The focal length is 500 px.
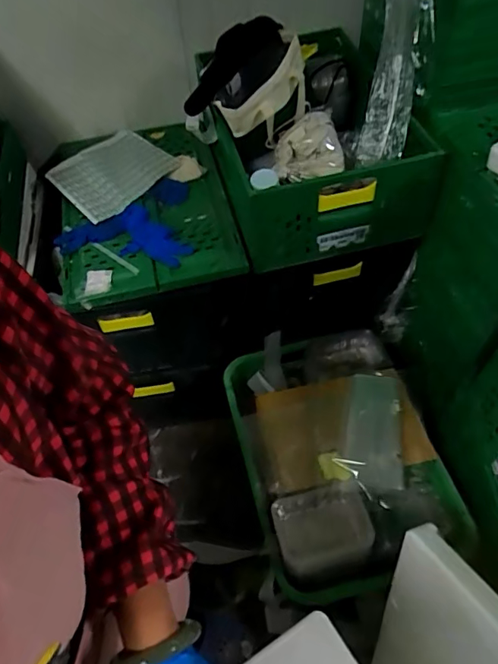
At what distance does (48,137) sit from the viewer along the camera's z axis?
1.198m

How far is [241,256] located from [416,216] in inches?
12.93

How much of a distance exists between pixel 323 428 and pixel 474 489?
0.347m

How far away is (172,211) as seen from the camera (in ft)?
3.393

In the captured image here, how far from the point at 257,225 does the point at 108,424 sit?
1.869 feet

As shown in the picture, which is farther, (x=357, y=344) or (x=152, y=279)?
(x=357, y=344)

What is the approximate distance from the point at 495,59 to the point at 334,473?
2.449 ft

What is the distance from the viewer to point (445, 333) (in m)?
1.011

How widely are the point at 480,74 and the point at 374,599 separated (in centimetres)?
103.0

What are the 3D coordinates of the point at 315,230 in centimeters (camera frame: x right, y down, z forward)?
(12.0, -18.4, 89.9)

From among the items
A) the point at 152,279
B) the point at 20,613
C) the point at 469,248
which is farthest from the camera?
the point at 152,279

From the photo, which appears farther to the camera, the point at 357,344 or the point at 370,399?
the point at 357,344

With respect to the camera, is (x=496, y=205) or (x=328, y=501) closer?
(x=496, y=205)

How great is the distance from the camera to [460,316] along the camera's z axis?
958 millimetres

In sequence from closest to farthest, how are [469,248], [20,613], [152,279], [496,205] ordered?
[20,613]
[496,205]
[469,248]
[152,279]

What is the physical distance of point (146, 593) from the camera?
1.220 feet

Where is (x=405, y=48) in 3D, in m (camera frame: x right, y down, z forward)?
(0.247, -0.447, 0.782)

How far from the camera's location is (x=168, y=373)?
1135 mm

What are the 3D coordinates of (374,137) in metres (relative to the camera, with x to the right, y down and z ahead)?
(0.224, -0.346, 0.885)

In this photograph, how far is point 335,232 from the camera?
0.912 m

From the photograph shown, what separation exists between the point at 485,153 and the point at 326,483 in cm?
62.6

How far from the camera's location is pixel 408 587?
79.2 cm

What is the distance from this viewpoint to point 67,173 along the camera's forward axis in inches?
44.19
